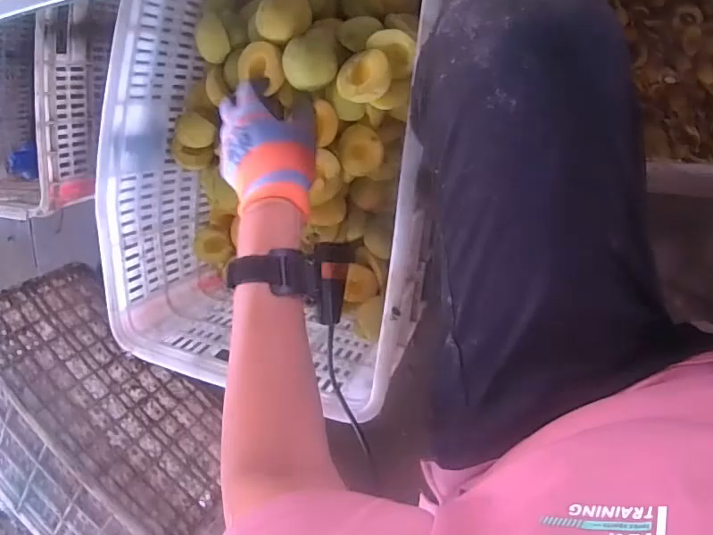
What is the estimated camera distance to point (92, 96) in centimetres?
73.2

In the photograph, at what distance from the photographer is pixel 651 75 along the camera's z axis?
0.633 metres

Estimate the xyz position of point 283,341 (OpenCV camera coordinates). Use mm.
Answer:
(-55, 55, 403)

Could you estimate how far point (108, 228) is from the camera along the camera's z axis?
0.614m

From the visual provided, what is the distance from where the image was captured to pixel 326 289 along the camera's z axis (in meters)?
0.464

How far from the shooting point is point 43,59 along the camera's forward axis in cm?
61.4

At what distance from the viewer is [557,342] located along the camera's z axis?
1.032 ft

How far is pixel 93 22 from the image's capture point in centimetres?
71.0

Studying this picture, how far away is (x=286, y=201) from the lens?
439mm

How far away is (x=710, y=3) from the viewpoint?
57.0cm
